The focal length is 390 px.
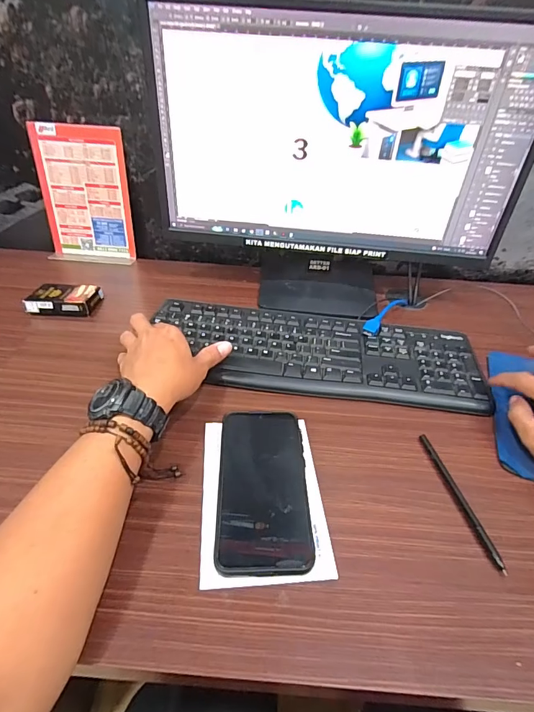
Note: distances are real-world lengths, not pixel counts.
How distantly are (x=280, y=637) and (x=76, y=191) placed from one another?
28.09 inches

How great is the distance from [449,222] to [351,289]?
0.169 meters

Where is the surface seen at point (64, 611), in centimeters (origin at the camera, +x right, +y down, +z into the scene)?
(-12.5, 15.8, 24.2)

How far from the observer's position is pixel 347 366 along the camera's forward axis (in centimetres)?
48.0

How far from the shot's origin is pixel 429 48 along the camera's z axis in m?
0.448

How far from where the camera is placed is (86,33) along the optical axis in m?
0.555

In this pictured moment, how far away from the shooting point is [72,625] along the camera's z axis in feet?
0.810

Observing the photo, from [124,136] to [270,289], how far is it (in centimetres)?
34.0

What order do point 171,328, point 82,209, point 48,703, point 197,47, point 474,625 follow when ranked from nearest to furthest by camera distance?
point 48,703 → point 474,625 → point 171,328 → point 197,47 → point 82,209

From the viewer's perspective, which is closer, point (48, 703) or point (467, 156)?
point (48, 703)

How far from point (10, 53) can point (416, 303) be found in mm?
727

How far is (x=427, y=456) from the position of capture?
401 mm

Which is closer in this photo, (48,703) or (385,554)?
(48,703)

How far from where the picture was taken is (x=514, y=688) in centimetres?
26.1

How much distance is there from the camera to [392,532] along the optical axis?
33.9 cm

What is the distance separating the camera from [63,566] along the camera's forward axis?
247 mm

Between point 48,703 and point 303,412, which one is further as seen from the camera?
point 303,412

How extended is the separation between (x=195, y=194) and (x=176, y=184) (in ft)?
0.099

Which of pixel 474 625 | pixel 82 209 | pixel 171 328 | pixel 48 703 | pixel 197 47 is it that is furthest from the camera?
pixel 82 209

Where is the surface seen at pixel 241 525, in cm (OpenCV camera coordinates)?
(-2.1, 13.9, 32.0)

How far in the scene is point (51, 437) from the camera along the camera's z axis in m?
0.416

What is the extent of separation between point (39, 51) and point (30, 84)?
50 millimetres

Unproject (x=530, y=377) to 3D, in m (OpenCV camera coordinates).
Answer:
(0.274, 0.022, 0.404)
